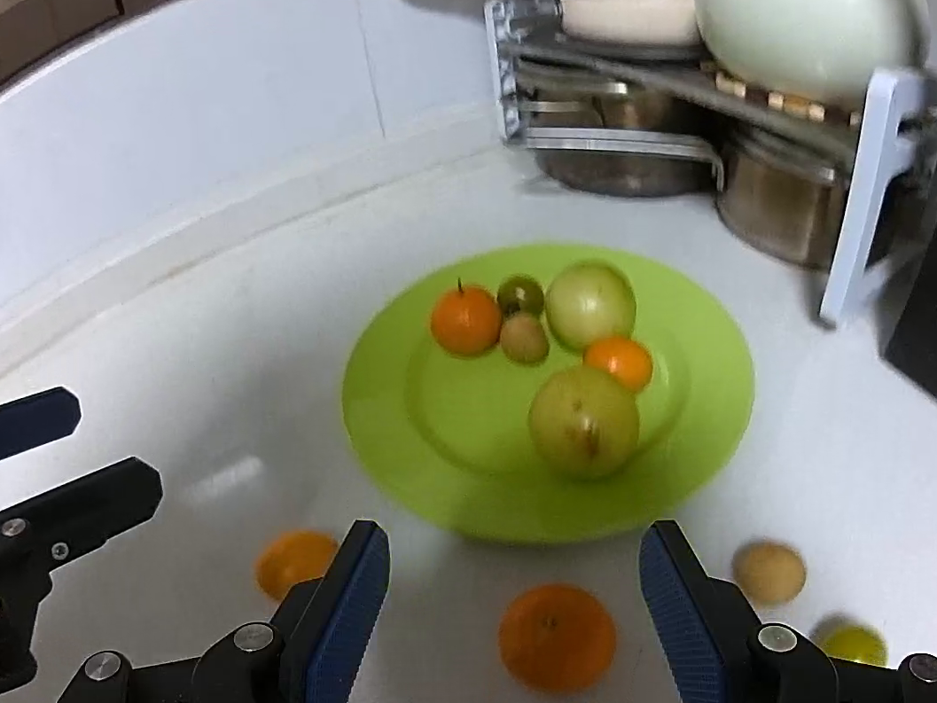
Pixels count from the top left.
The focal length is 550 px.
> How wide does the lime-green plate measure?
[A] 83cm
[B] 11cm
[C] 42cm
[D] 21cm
D
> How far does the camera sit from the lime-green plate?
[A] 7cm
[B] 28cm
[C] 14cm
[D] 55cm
B
